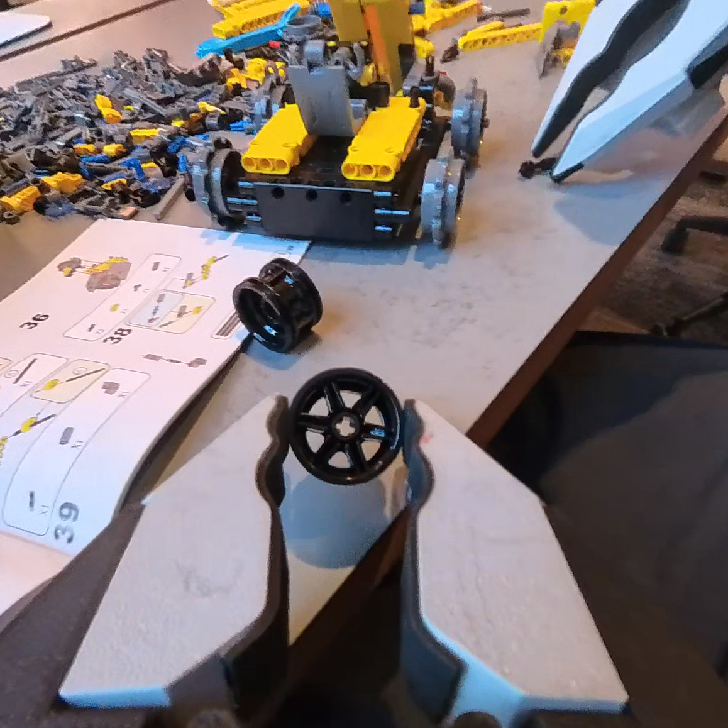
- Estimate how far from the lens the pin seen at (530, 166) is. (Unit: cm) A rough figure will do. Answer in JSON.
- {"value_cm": 30}
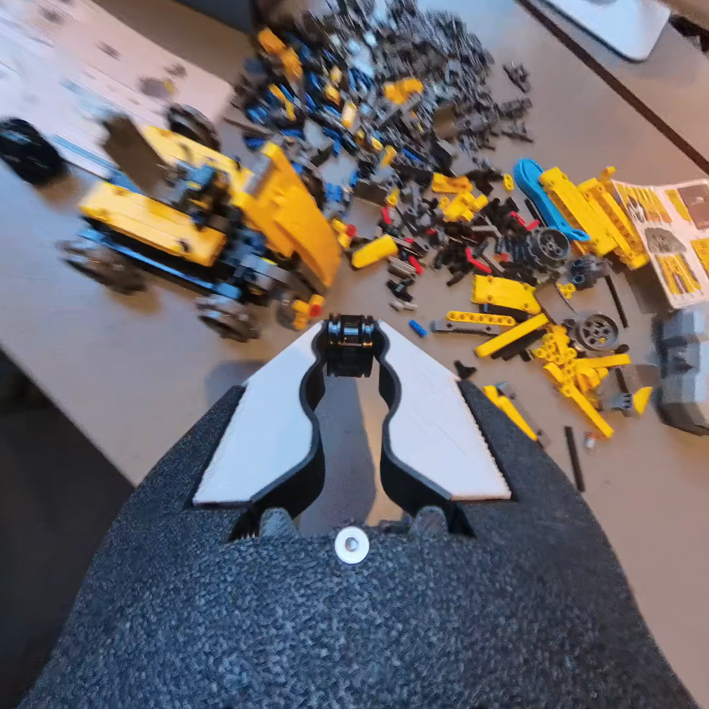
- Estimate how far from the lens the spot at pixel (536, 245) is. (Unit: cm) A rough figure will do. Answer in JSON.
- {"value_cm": 25}
